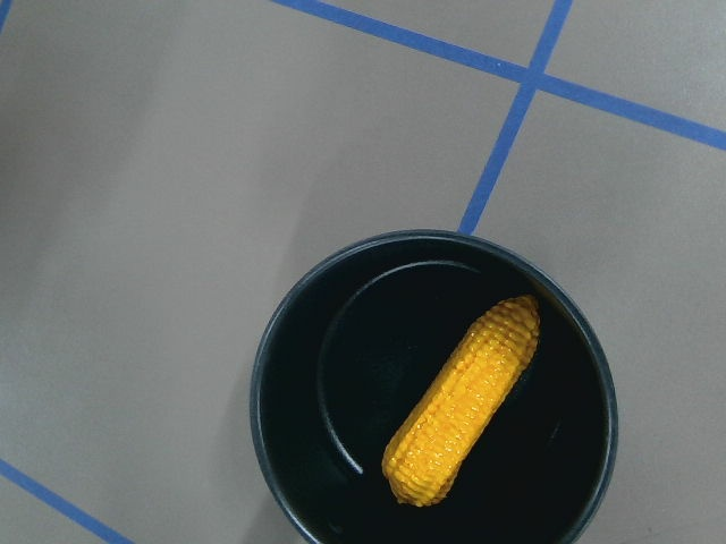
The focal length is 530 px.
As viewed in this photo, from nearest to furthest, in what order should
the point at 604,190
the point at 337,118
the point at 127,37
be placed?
the point at 604,190, the point at 337,118, the point at 127,37

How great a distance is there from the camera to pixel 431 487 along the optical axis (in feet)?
0.877

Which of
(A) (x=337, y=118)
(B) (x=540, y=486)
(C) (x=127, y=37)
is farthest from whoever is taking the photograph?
(C) (x=127, y=37)

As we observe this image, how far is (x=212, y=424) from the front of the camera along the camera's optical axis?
368 mm

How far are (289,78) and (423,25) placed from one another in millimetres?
97

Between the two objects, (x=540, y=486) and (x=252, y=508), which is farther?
(x=252, y=508)

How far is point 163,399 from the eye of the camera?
377 millimetres

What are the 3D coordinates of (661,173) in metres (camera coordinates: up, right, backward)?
(0.057, 0.177, -0.308)

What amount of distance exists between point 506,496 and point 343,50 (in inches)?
11.96

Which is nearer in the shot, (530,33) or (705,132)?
(705,132)

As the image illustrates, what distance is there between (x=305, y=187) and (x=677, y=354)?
0.251 metres

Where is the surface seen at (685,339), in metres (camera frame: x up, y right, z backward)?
(-0.039, 0.187, -0.302)

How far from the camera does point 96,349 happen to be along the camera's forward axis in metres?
0.391

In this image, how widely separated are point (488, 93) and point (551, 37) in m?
0.050

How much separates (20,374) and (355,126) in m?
0.319

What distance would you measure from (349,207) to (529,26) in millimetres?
160

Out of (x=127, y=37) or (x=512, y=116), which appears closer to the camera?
(x=512, y=116)

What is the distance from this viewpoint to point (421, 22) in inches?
13.59

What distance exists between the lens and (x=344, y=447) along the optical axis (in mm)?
339

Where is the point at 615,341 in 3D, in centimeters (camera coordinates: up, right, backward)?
(-4.2, 15.0, -31.1)

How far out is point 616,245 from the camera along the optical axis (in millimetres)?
313

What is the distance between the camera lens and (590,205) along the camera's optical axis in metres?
0.317

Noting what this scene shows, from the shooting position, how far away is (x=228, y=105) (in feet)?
1.230
